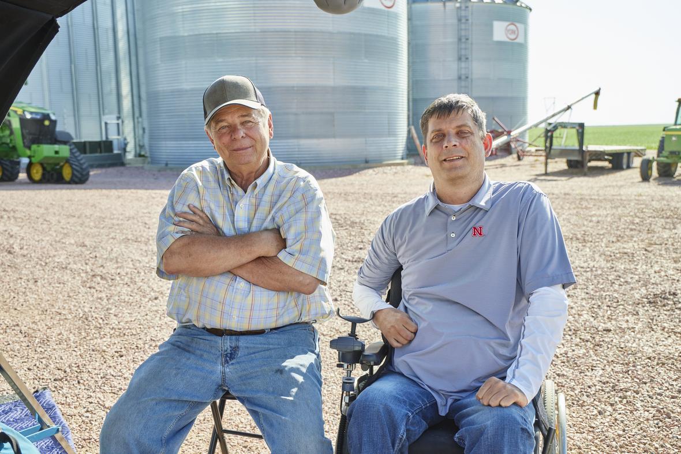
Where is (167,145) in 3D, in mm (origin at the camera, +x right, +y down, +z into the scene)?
(-5250, -2472, 21125)

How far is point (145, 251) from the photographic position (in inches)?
326

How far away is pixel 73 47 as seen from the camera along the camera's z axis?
75.7 feet

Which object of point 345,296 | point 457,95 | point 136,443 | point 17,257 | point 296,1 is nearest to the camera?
point 136,443

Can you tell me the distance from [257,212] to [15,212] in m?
9.34

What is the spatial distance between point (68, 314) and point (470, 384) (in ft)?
13.8

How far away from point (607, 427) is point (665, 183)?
14.2 meters

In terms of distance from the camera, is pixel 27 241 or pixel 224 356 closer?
pixel 224 356

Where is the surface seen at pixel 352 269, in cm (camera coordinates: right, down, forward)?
(13, 45, 740)

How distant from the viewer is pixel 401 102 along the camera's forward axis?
2250 cm

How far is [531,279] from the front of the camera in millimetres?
2539

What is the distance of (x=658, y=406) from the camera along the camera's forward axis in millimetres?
3809

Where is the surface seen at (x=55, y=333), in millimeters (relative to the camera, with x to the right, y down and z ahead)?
(-2136, 801, 5215)

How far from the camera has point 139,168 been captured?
22.8 meters

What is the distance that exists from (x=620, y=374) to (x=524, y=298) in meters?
2.07

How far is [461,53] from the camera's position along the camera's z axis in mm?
28312

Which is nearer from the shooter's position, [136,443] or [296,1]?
[136,443]

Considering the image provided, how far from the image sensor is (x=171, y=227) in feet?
9.60

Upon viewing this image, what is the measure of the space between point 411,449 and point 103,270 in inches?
226

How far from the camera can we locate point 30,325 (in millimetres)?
5430

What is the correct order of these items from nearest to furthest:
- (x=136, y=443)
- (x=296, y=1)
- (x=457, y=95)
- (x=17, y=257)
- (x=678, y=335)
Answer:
1. (x=136, y=443)
2. (x=457, y=95)
3. (x=678, y=335)
4. (x=17, y=257)
5. (x=296, y=1)

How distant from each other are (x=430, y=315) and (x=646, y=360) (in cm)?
253

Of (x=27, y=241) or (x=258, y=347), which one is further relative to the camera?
(x=27, y=241)
